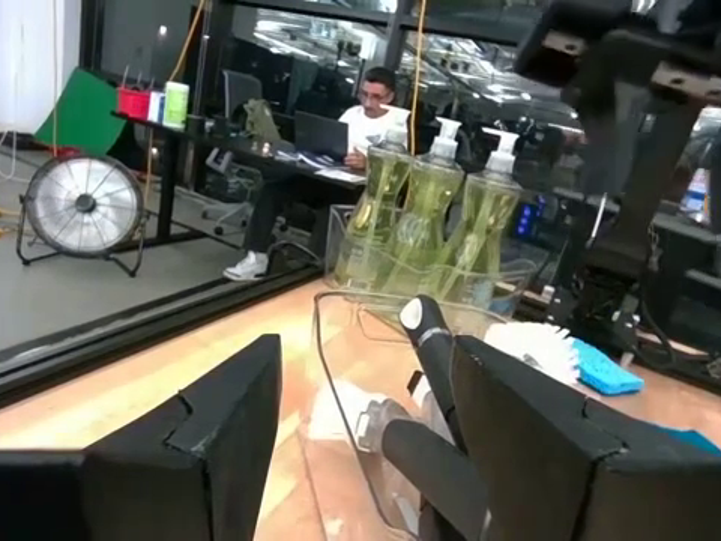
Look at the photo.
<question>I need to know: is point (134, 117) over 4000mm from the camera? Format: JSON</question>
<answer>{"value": false}</answer>
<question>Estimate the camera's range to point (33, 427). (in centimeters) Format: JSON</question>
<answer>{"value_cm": 31.0}</answer>
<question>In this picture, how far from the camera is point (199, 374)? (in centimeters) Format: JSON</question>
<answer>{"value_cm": 41.4}</answer>
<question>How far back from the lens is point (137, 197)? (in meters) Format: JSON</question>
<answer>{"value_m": 2.468}</answer>
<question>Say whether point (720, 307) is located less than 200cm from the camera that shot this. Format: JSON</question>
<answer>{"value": true}</answer>
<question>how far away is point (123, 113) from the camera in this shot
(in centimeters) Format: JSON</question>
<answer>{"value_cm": 253.5}</answer>
